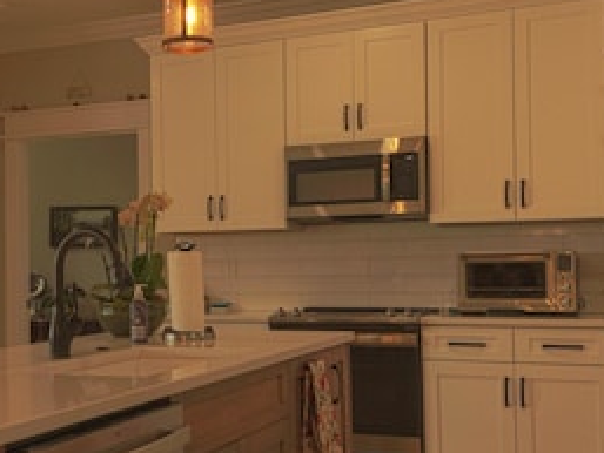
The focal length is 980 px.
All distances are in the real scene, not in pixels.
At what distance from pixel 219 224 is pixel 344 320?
889 mm

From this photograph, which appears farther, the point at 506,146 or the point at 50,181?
the point at 50,181

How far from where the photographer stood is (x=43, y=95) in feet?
20.1

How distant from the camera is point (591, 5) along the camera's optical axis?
463cm

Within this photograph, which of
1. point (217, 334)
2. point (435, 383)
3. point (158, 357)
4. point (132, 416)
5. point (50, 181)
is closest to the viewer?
point (132, 416)

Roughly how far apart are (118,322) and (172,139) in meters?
2.38

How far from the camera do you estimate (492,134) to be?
479 cm

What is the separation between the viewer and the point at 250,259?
18.3 ft

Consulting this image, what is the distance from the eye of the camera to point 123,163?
9.07 m

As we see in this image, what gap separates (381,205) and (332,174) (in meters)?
0.31

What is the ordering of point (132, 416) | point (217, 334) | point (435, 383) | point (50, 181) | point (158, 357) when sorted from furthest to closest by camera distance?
point (50, 181) → point (435, 383) → point (217, 334) → point (158, 357) → point (132, 416)

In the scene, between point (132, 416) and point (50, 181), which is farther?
point (50, 181)

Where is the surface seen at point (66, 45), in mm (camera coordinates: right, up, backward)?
(-1477, 1138, -6068)

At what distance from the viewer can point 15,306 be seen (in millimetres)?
6228

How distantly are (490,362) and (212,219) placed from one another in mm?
1614

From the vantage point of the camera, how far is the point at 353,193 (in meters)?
4.94

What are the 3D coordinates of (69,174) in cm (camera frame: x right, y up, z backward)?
(-220, 49, -910)

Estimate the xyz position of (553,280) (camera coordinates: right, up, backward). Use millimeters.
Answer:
(1161, -255, -4766)

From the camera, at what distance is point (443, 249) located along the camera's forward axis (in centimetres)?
521

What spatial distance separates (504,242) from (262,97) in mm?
1434

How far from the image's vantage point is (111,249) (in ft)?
9.44

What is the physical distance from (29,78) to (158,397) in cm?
457

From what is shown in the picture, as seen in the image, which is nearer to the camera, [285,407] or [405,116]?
[285,407]
